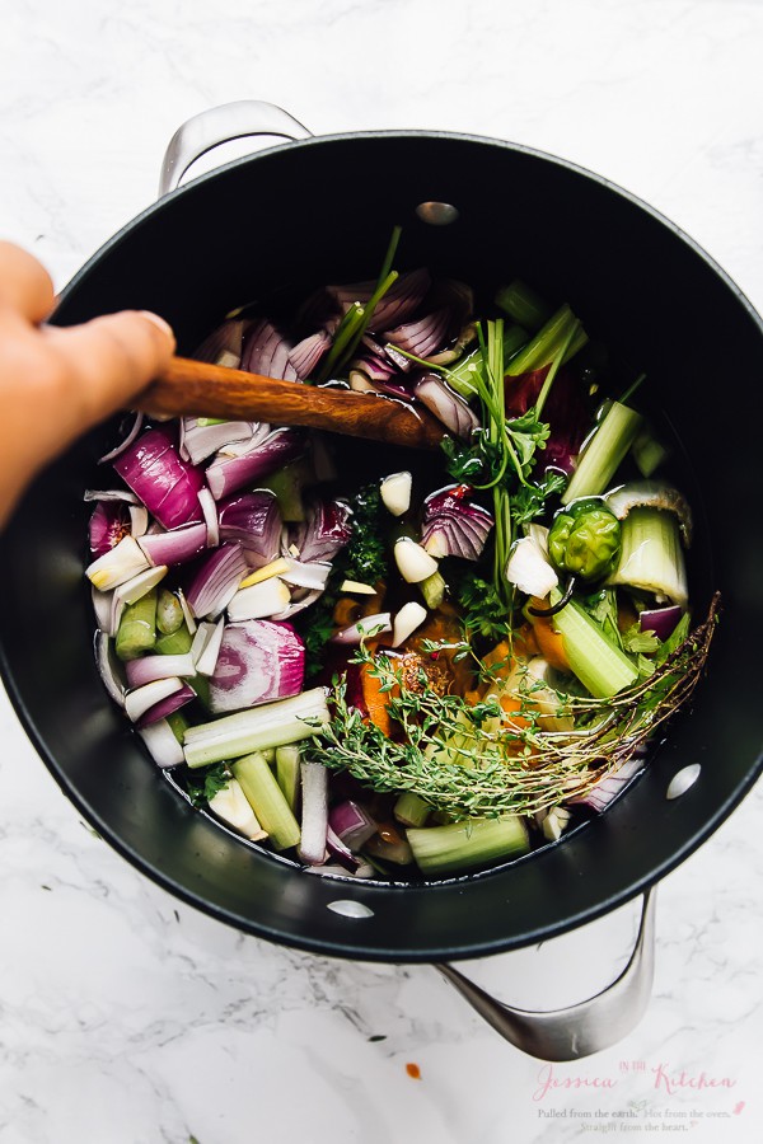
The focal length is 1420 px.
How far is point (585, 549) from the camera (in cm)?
59.9
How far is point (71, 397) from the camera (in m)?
0.379
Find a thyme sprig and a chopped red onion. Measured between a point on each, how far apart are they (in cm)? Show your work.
Thyme sprig: pixel (504, 746), depth ≈ 58.8 cm
Chopped red onion: pixel (313, 812), depth ≈ 61.3 cm
Offset in the image plane ≈ 8.6 cm
Depth offset = 61.3 - 58.8 = 2.5 cm
Total distance = sqrt(offset in the image plane^2 + depth offset^2) = sqrt(8.6^2 + 2.5^2) = 9.0 cm
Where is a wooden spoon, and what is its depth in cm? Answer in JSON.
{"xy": [286, 403], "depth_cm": 51.2}
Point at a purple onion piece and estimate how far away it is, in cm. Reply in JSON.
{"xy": [162, 478], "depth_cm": 60.3}
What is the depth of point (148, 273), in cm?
57.3
